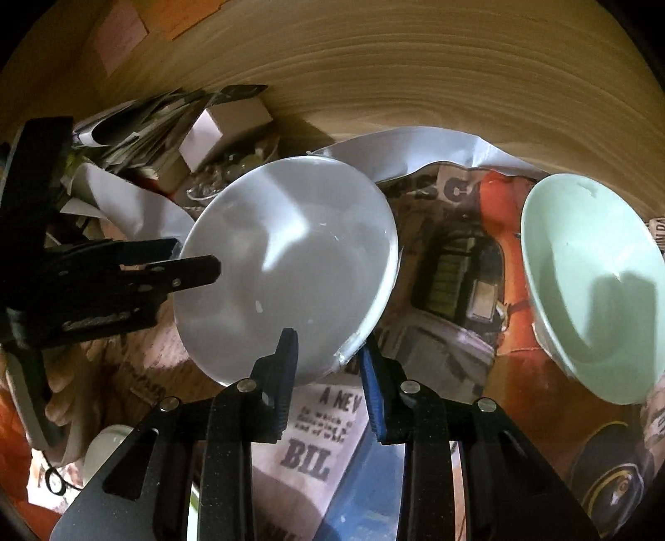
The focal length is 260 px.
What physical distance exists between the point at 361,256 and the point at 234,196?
0.10m

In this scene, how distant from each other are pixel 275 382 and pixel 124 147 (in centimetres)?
26.7

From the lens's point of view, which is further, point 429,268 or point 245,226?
point 245,226

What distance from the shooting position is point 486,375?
0.375 ft

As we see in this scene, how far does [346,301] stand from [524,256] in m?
0.10

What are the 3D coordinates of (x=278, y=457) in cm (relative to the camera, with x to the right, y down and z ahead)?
(-2.7, 10.4, 11.8)

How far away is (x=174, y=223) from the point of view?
0.24 metres

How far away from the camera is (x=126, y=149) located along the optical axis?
0.17 metres

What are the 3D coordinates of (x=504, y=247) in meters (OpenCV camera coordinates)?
(0.127, -0.020, 0.149)

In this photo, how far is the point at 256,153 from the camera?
20.7 centimetres

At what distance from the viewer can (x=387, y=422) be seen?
67 mm

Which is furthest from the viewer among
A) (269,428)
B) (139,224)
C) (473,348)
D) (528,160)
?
(139,224)

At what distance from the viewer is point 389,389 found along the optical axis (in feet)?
0.26

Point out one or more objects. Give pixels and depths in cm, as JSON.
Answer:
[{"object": "wood-grain wall", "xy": [415, 75], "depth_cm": 14.0}]

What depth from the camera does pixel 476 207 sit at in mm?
177

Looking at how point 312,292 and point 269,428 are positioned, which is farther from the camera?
point 312,292

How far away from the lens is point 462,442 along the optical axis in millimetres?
61

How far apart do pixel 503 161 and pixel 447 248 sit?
0.10 m
